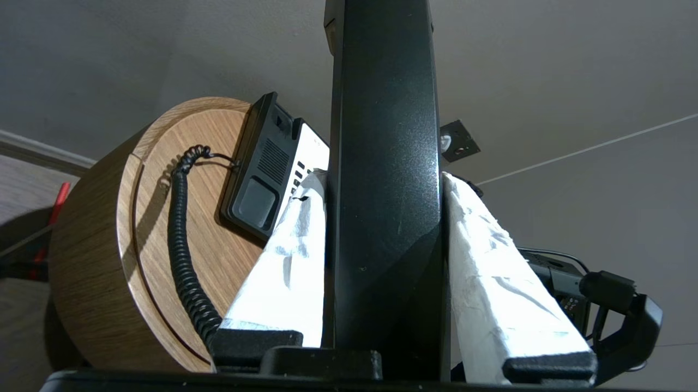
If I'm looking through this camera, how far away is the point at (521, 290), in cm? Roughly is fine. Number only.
7
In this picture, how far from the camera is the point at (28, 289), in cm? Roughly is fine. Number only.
70
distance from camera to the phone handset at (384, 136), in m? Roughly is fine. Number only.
0.10
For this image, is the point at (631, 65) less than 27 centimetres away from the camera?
nope
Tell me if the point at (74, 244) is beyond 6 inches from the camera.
yep
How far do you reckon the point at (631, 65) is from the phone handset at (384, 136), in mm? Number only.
763
